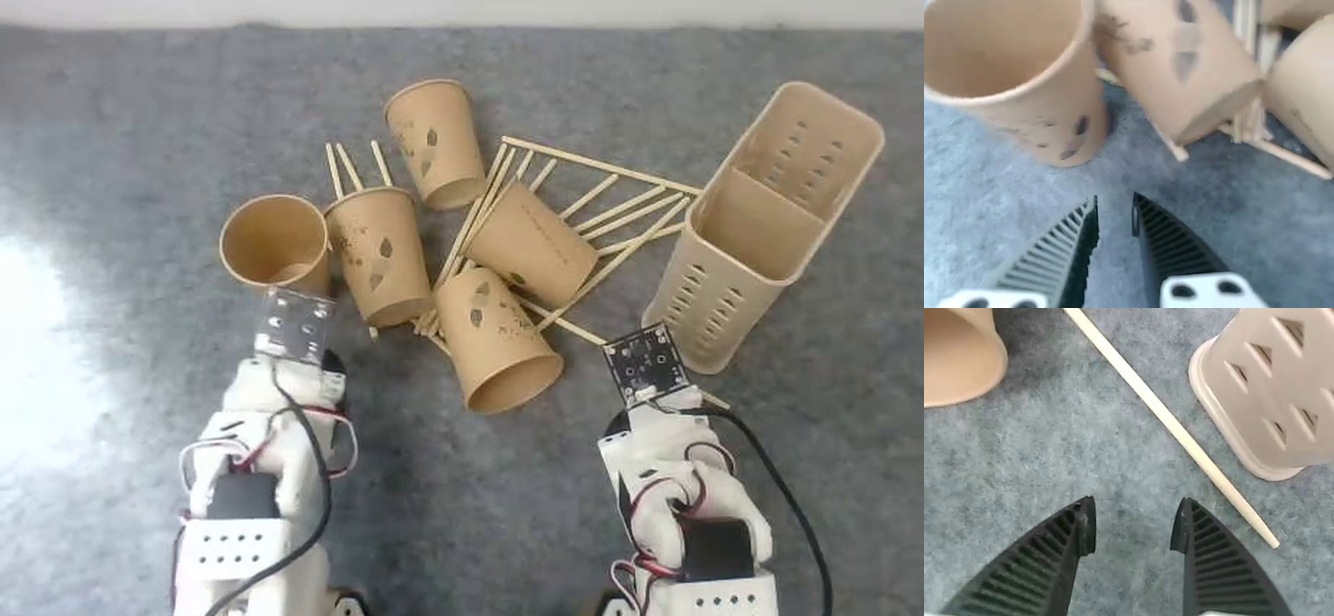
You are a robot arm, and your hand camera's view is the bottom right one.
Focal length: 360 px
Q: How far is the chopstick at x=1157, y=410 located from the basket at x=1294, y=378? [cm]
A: 5.7
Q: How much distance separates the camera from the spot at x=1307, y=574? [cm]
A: 16.0
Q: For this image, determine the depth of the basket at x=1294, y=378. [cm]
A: 11.8
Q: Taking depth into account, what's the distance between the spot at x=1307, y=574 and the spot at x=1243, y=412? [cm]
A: 7.6
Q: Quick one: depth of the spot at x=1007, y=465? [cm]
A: 14.3
